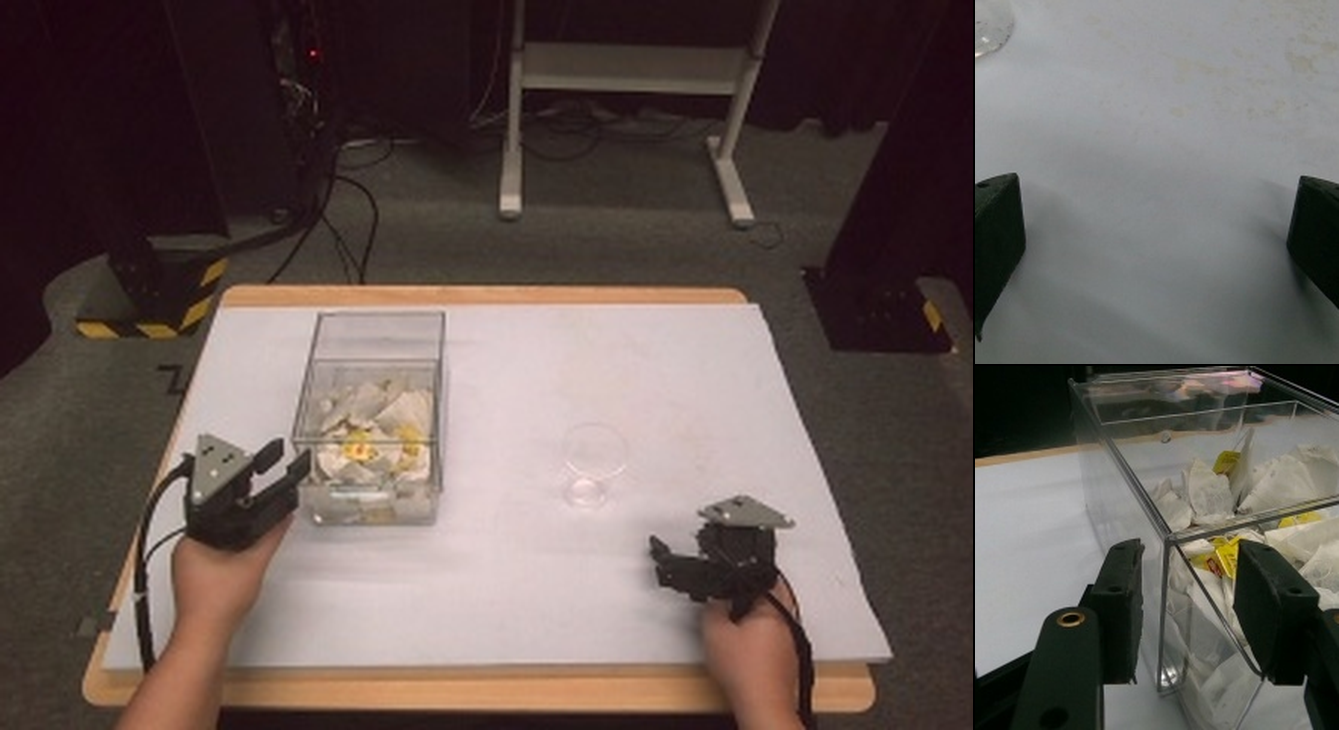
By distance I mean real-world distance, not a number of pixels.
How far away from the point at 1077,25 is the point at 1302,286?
131mm

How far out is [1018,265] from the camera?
0.309ft

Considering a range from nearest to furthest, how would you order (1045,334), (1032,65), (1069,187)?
1. (1045,334)
2. (1069,187)
3. (1032,65)

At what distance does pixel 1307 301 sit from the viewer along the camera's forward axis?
98 mm

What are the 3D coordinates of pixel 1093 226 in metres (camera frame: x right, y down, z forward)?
(-0.020, 0.013, 0.102)

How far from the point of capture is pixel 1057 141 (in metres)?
0.11

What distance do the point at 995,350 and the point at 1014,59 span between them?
0.10 m

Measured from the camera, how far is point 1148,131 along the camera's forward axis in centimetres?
12.0

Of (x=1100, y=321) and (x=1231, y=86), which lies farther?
(x=1231, y=86)

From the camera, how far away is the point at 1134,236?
10.1 centimetres

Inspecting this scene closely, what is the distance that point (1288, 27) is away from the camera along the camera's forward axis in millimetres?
153

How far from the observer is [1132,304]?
0.09 m

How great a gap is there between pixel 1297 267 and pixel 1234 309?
24mm

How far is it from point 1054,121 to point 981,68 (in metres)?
0.04

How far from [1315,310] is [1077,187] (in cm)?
7.8

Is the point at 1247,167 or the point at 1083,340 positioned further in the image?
the point at 1247,167

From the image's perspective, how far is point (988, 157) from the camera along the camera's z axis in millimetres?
109

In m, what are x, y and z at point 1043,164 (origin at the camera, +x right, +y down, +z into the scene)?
(-0.038, -0.006, 0.109)

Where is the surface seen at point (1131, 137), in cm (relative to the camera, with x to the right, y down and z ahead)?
(-0.9, -1.5, 11.8)

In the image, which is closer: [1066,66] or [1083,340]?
[1083,340]

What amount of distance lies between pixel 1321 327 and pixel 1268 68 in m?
0.10

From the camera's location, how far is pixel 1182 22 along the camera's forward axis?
149mm

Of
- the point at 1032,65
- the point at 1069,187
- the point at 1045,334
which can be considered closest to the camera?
the point at 1045,334
